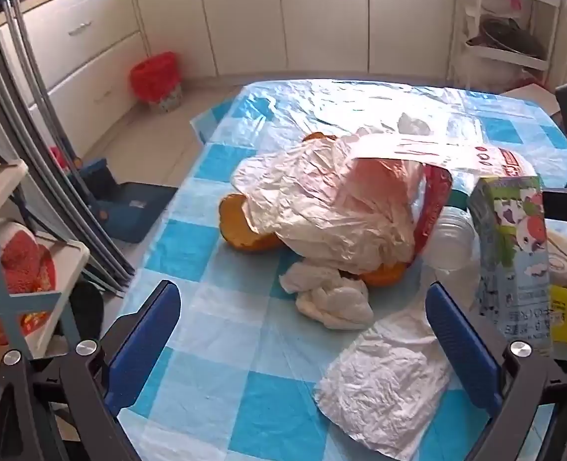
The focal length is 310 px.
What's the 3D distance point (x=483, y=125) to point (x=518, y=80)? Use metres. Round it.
0.91 meters

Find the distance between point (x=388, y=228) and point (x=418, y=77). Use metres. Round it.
1.28 meters

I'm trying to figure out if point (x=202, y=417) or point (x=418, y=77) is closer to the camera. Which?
Point (x=202, y=417)

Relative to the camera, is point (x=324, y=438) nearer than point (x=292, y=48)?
Yes

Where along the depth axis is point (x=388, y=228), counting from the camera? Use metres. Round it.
0.19 meters

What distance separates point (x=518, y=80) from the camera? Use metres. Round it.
0.81 meters

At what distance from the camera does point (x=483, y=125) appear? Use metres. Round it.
0.32 meters

